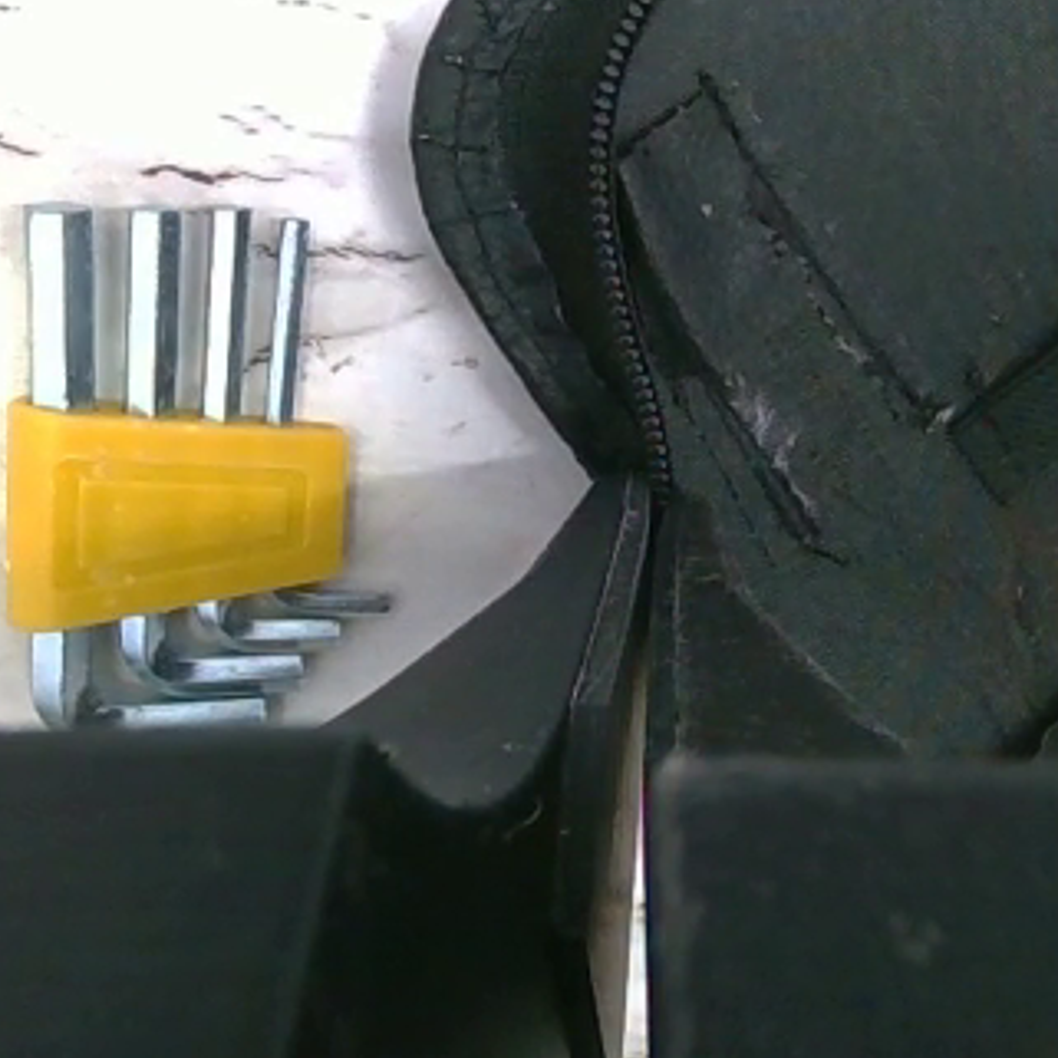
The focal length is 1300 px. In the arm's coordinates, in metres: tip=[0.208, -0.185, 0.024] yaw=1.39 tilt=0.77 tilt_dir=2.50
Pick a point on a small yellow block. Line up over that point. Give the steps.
Small yellow block: at (133, 515)
Going straight down, the gripper lands at: (622, 508)
Gap right in the image ≈ -0.054 m
Gap up in the image ≈ 0.007 m
Image right, in the arm's axes = (cos(yaw), sin(yaw)) = (cos(1.39), sin(1.39)) = (0.180, 0.984)
Image up, in the arm's axes = (-sin(yaw), cos(yaw)) = (-0.984, 0.180)
Move = gap right × image right + gap up × image up = -0.054 × (0.180, 0.984) + 0.007 × (-0.984, 0.180) = (-0.017, -0.052) m
Target = tip + move = (0.208, -0.185) + (-0.017, -0.052) = (0.191, -0.237) m
Length of the move = √((-0.017)² + (-0.052)²) = 0.055 m
Lined up already (within 0.02 m)? 0.055 ≥ 0.02, so no
